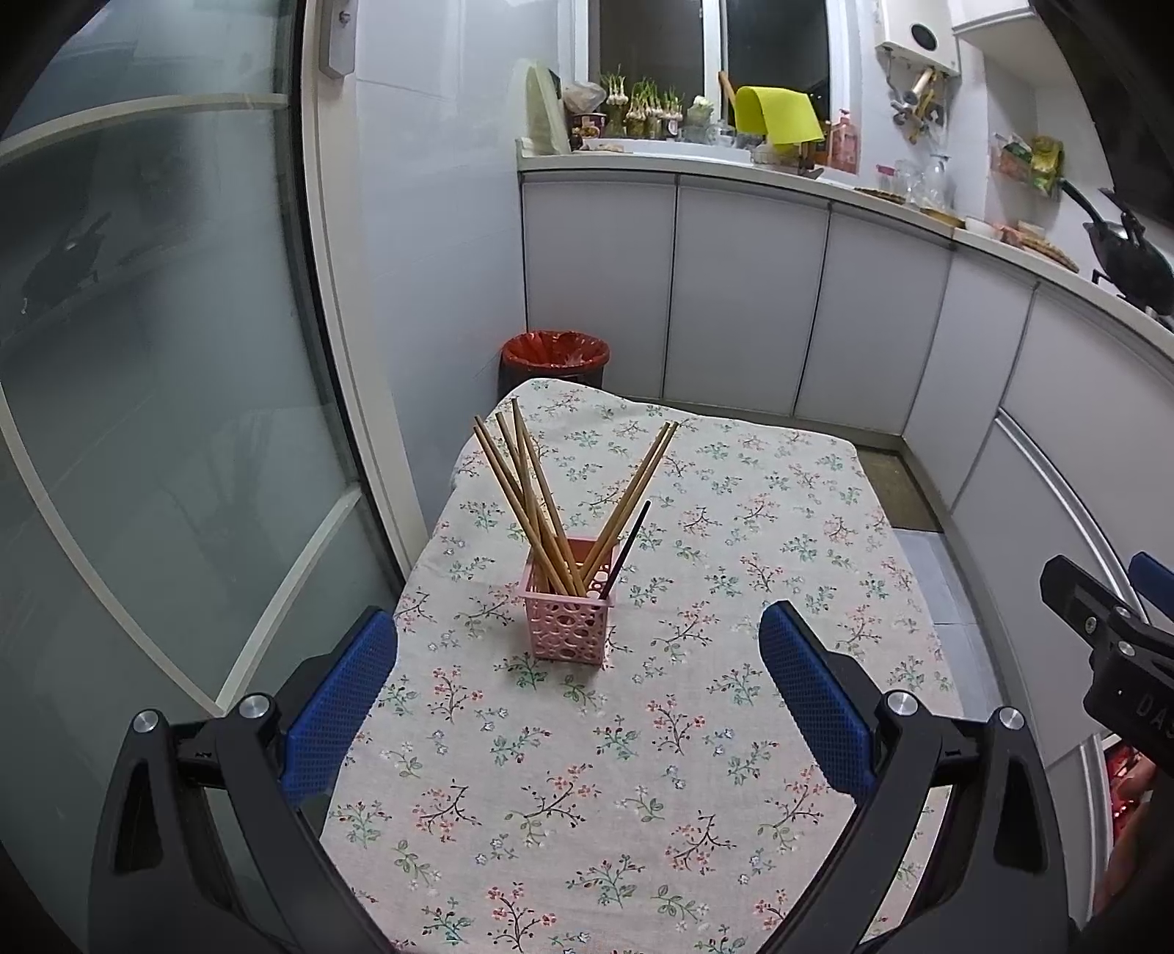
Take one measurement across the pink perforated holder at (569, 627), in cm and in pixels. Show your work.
True size: about 6.8 cm
Edges: (525, 608), (608, 608)
Size in pixels = 608 - 525 = 83 px
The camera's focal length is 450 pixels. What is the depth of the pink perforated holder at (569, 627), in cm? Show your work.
Distance from the camera = focal length * true size / size in pixels = 450 * 6.8 / 83 = 36.9 cm
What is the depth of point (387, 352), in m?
0.60
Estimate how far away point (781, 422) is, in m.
1.24
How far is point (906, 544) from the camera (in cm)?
91.7
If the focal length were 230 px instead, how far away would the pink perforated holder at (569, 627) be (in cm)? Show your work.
Distance from the camera = focal length * true size / size in pixels = 230 * 6.8 / 83 = 18.8 cm
